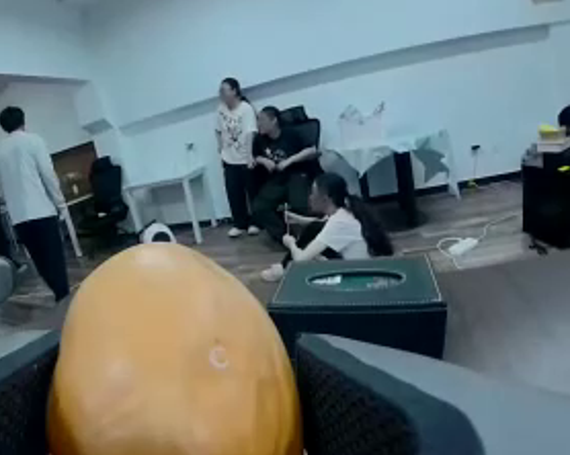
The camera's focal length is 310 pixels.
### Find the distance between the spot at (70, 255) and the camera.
3.50 meters, roughly.

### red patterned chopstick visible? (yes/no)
no

